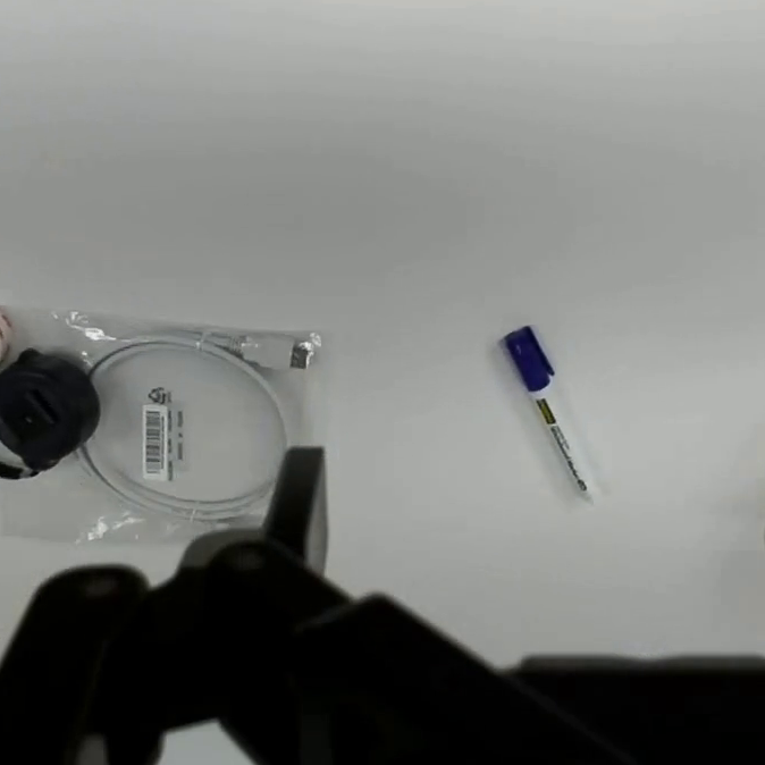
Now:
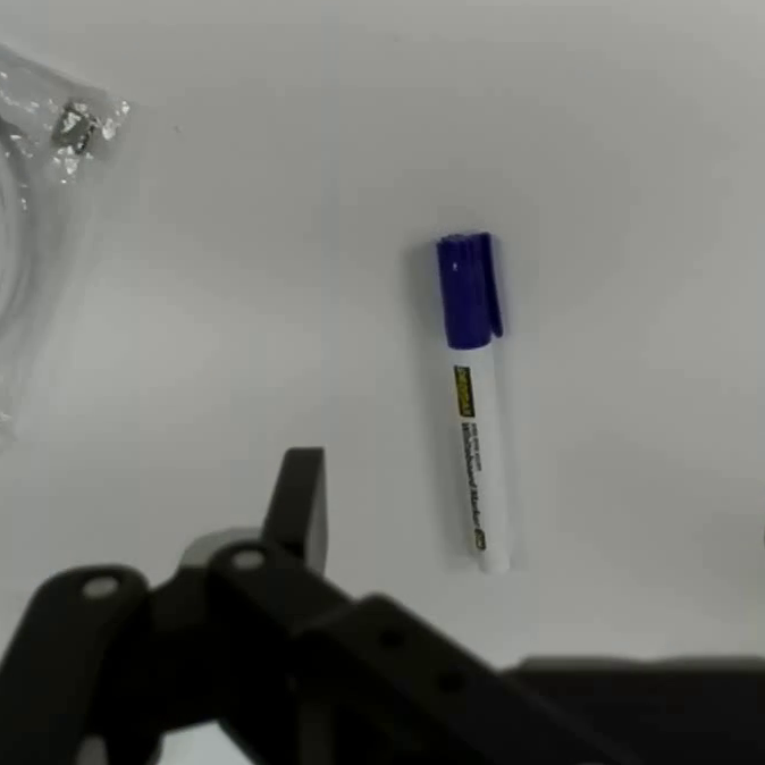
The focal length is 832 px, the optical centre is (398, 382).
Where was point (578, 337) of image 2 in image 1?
[595, 360]
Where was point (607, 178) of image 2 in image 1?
[581, 277]
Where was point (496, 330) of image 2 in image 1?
[553, 376]
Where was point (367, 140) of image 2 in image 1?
[451, 305]
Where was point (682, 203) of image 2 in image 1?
[624, 275]
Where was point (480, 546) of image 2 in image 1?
[582, 488]
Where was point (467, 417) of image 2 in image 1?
[551, 423]
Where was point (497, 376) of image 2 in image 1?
[562, 399]
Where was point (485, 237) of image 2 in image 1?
[528, 329]
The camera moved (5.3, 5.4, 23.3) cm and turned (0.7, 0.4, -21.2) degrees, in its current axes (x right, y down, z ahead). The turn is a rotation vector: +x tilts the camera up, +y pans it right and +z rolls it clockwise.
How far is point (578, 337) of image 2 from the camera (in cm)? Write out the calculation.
In image 1: (595, 360)
Lens distortion: small
Without the rotation = (595, 360) rotated by (-0.7, -0.4, 21.2) degrees = (582, 442)
Disparity in y = 442 - 337 = 105 px
Pixels from centre = 442 - 382 = 60 px
Depth = (focal length × move down - pixels from centre × move ahead) / disparity = (832 × 5.4 - 60 × 23.3) / 105 = (4492.8 - 1398) / 105 = 3094.8 / 105 = 29.5 cm
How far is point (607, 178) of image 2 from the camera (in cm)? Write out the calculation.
In image 1: (581, 277)
Lens distortion: small
Without the rotation = (581, 277) rotated by (-0.7, -0.4, 21.2) degrees = (599, 359)
Disparity in y = 359 - 178 = 181 px
Pixels from centre = 359 - 382 = -23 px
Depth = (focal length × move down - pixels from centre × move ahead) / disparity = (832 × 5.4 - (-23) × 23.3) / 181 = (4492.8 - (-535.9)) / 181 = 5028.7 / 181 = 27.8 cm
